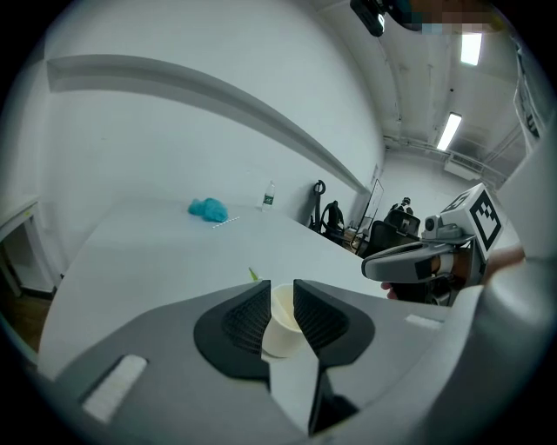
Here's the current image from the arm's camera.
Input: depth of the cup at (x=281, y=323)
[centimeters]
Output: 13.7
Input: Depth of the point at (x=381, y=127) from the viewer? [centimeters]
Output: 226.6
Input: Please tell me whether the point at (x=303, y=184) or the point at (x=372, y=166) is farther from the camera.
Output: point at (x=372, y=166)
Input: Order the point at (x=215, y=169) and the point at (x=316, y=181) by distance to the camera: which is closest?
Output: point at (x=215, y=169)
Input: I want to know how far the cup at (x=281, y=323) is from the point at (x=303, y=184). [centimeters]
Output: 144.4
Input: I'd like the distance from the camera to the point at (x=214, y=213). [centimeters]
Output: 51.3
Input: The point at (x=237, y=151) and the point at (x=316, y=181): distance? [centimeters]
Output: 106.5
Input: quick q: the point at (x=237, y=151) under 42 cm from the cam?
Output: no
